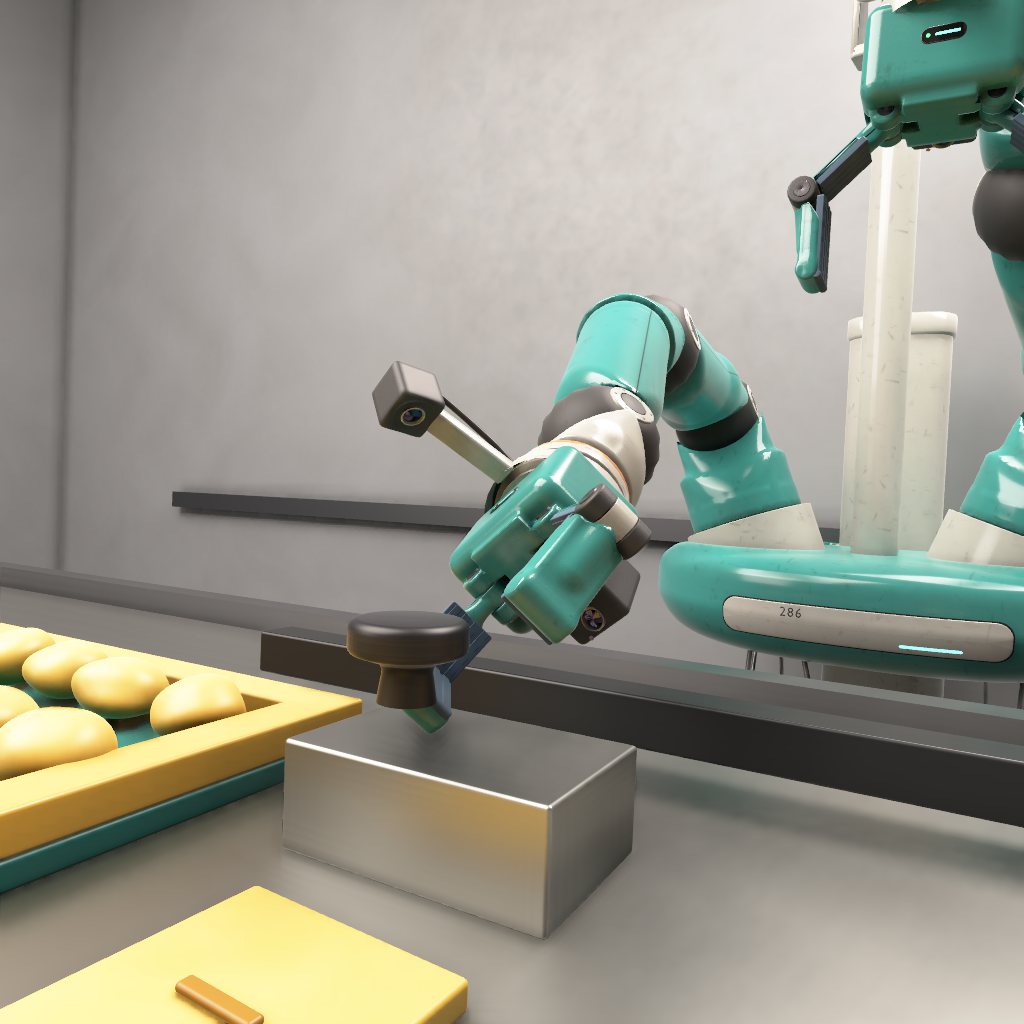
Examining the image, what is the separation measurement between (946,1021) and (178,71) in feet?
8.440

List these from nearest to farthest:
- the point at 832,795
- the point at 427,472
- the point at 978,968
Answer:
1. the point at 978,968
2. the point at 832,795
3. the point at 427,472

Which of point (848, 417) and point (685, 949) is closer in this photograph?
point (685, 949)

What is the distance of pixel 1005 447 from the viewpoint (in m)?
0.865

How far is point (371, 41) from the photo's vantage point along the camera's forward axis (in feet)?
6.041

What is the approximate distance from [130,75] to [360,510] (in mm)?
1508

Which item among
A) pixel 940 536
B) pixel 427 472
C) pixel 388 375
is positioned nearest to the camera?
pixel 388 375

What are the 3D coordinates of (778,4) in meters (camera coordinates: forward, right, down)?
(1.395, 0.464, -0.884)

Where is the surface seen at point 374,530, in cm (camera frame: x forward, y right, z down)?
(183.7, -31.6, 4.2)

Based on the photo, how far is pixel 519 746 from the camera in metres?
0.322

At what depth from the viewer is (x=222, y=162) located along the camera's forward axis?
208.5 centimetres

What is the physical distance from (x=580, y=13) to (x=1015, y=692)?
4.776ft

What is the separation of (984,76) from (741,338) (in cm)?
107.8

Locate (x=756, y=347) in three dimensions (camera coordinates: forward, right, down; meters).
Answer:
(1.414, 0.432, -0.291)

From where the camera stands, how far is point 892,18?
0.391 m

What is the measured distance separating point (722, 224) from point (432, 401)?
1.249m

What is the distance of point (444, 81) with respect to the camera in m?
1.741

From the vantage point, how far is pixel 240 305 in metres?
2.053

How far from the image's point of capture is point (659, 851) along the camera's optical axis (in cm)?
33.4

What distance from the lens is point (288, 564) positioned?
197.0cm

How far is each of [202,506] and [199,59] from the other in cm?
119.0

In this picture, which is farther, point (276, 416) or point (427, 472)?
point (276, 416)

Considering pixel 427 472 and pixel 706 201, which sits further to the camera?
pixel 427 472
